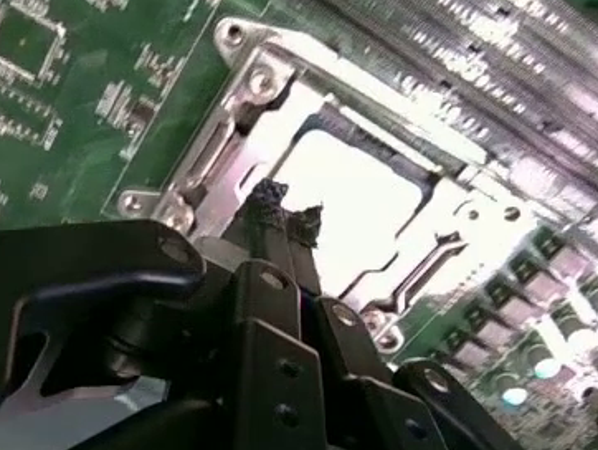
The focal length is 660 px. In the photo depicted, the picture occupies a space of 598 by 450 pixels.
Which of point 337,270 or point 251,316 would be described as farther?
point 337,270

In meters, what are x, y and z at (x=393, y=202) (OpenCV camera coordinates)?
(0.025, -0.006, 0.185)

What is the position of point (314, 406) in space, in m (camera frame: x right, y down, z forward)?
(0.002, 0.024, 0.086)

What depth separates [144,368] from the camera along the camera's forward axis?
10.9 cm

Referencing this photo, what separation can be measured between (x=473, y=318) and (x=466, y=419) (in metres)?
0.107

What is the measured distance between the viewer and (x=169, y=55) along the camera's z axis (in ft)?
0.558

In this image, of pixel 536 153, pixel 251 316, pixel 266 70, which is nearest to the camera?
pixel 251 316

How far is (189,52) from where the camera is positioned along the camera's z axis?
170 mm

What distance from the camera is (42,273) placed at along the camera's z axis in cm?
8.7

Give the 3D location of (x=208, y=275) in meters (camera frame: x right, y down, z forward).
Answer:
(-0.017, 0.009, 0.121)

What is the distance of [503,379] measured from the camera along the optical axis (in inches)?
8.85

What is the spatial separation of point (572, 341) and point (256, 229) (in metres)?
0.121

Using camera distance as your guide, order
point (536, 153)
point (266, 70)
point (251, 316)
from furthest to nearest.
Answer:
1. point (536, 153)
2. point (266, 70)
3. point (251, 316)

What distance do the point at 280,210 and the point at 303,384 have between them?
7.1 centimetres

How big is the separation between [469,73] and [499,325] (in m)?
0.079

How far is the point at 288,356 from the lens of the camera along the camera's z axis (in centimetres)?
9.5

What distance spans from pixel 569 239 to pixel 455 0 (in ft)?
0.263

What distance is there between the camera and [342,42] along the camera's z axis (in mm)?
170

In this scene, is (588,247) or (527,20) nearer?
(527,20)

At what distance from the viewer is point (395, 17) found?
0.547 ft

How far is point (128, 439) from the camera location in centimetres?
7.3
